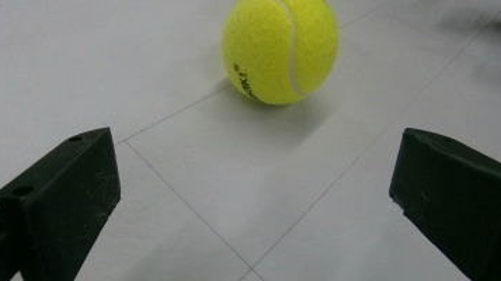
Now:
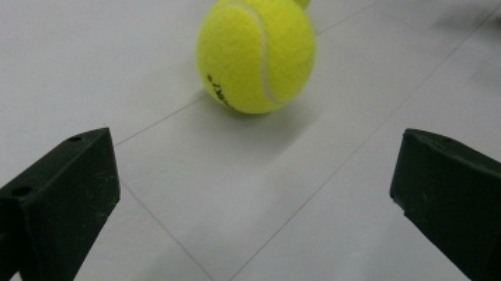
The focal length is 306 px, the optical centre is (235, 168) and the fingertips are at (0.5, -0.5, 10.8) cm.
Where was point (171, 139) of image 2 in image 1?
[196, 127]
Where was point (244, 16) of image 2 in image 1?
[274, 7]
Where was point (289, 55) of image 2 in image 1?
[316, 46]
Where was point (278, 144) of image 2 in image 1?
[296, 136]
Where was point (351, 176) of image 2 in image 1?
[368, 167]
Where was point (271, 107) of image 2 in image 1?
[294, 98]
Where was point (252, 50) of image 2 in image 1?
[281, 40]
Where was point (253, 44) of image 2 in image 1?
[282, 34]
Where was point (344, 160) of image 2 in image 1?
[361, 152]
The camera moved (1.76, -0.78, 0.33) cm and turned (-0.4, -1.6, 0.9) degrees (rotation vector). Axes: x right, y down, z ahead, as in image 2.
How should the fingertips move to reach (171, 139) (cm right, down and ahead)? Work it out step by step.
In image 1: (196, 127)
Lens distortion: small
Without the rotation = (196, 127) rotated by (0.4, 1.6, -0.9) degrees = (204, 126)
Parallax in x = 204 − 171 = 33 px
Pixels from centre = 204 − 235 = -31 px
Depth = (focal length × move right − pixels from centre × move ahead) / parallax = (306 × 1.76 − (-31) × 0.33) / 33 = (538.56 − (-10.23)) / 33 = 548.79 / 33 = 16.6 cm
Right of the camera = (x − centre x) × depth / focal length = (171 − 235) × 16.6 / 306 = -3.5 cm
Down from the camera = (y − centre y) × depth / focal length = (139 − 168) × 16.6 / 306 = -1.6 cm
Offset = (right, down, depth) − fingertips = (-3.5, -1.6, 16.6) − (0.5, -0.5, 10.8) = (-4.0, -1.1, 5.8) cm
If I closed now, would that point be between the fingertips? no
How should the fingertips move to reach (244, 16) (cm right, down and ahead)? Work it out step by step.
In image 1: (274, 7)
Lens distortion: small
Without the rotation = (274, 7) rotated by (0.4, 1.6, -0.9) degrees = (280, 3)
Parallax in x = 280 − 244 = 36 px
Pixels from centre = 280 − 235 = 45 px
Depth = (focal length × move right − pixels from centre × move ahead) / parallax = (306 × 1.76 − 45 × 0.33) / 36 = (538.56 − 14.85) / 36 = 523.71 / 36 = 14.5 cm
Right of the camera = (x − centre x) × depth / focal length = (244 − 235) × 14.5 / 306 = 0.4 cm
Down from the camera = (y − centre y) × depth / focal length = (16 − 168) × 14.5 / 306 = -7.2 cm
Offset = (right, down, depth) − fingertips = (0.4, -7.2, 14.5) − (0.5, -0.5, 10.8) = (-0.1, -6.7, 3.7) cm
If I closed now, would that point be between the fingertips? no
